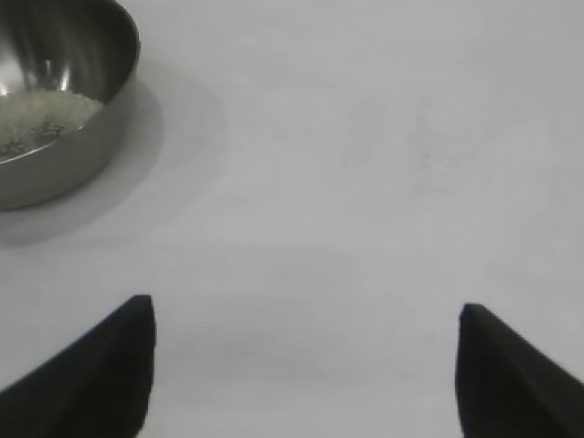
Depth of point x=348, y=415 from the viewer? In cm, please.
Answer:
Close to 34 centimetres.
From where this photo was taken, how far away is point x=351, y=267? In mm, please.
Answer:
It's 398 millimetres away.
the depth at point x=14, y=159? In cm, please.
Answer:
Close to 36 centimetres.
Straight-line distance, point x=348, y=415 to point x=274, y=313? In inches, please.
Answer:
Around 3 inches, point to point.
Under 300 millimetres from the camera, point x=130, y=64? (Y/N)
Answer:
N.
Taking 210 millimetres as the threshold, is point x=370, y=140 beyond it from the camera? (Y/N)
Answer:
Y.
